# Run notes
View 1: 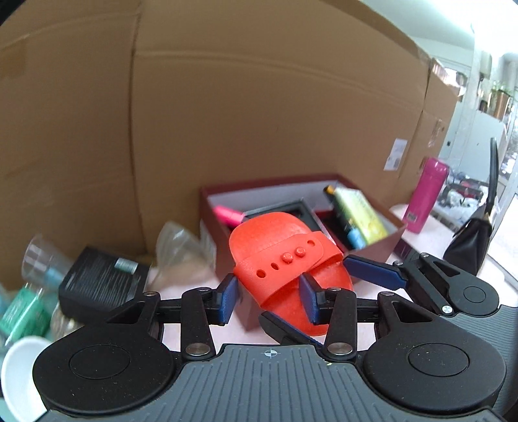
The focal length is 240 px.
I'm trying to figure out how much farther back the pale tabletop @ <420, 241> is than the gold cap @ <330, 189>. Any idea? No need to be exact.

approximately 11 cm

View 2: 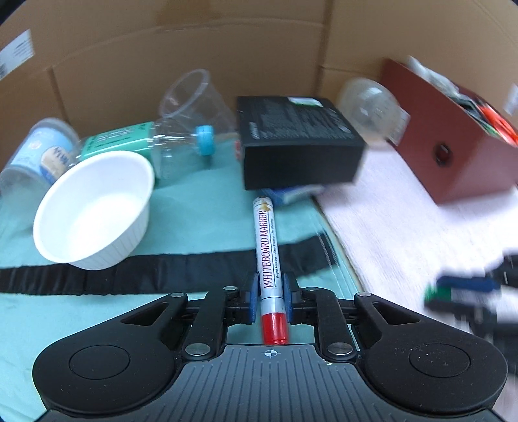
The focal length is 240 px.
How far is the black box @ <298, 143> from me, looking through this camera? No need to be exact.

approximately 18 cm

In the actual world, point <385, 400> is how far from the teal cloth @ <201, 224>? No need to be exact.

approximately 19 cm

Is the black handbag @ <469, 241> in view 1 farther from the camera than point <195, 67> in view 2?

yes

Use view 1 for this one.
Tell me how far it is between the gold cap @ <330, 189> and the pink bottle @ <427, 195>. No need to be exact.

approximately 29 cm

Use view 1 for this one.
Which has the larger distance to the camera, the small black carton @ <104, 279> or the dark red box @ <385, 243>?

the dark red box

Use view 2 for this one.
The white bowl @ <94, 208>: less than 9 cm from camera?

no

